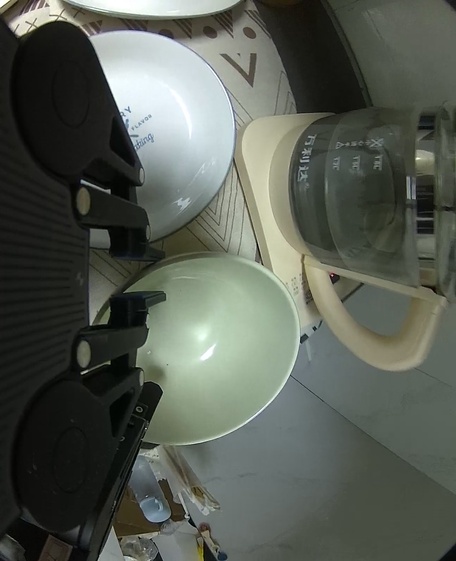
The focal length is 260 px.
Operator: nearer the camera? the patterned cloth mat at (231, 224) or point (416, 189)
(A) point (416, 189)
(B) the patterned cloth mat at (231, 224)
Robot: A
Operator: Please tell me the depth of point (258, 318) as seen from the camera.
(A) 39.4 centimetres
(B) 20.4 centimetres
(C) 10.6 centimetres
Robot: B
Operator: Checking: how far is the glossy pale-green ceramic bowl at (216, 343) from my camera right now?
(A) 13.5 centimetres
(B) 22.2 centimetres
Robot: B
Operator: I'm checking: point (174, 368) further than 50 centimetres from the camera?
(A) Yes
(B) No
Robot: B
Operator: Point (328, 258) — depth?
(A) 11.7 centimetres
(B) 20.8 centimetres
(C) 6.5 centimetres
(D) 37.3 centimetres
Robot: B
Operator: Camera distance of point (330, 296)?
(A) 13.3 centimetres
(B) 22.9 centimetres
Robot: B
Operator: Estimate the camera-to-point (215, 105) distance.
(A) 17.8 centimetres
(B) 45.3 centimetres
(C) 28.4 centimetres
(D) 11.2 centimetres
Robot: A
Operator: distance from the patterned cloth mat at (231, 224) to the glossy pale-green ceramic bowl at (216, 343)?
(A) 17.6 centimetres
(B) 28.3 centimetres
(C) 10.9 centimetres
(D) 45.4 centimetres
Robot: C
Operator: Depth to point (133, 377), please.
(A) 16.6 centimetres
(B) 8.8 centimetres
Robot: B
